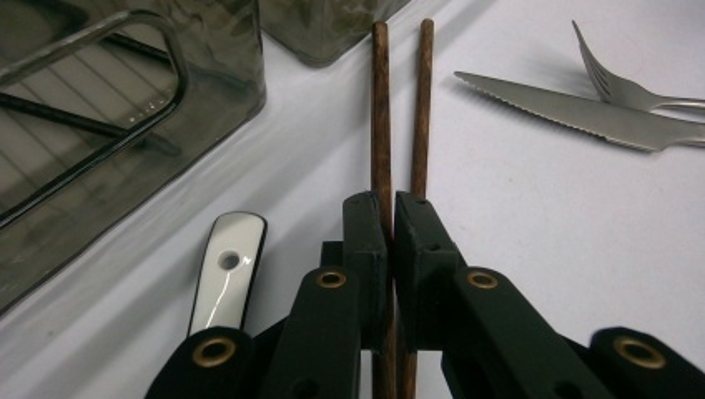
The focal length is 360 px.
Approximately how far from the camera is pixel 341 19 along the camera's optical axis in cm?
14.1

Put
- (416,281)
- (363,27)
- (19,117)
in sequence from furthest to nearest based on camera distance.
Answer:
(363,27), (19,117), (416,281)

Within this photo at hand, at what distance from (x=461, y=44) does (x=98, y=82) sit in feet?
0.520

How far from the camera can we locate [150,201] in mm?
125

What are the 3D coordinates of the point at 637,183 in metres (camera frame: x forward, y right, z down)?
(0.155, 0.123, -0.007)

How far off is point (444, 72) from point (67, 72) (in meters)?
0.156

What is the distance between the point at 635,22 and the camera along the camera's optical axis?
7.87 inches

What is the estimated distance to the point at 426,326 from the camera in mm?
76

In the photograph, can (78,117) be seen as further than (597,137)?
No

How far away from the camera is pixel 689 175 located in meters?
0.161

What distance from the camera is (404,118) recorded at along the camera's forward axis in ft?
0.501

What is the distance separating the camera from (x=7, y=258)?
9.1 centimetres

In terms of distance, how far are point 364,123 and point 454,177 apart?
4.2 centimetres

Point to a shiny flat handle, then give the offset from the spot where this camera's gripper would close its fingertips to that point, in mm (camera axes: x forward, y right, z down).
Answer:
(225, 273), offset (-6, -48, 15)

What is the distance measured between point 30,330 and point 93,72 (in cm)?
9.5

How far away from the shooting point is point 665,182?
0.517 feet

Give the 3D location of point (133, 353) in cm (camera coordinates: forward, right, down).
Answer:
(10.6, -6.5, 4.6)

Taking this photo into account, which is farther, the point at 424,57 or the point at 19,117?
the point at 424,57
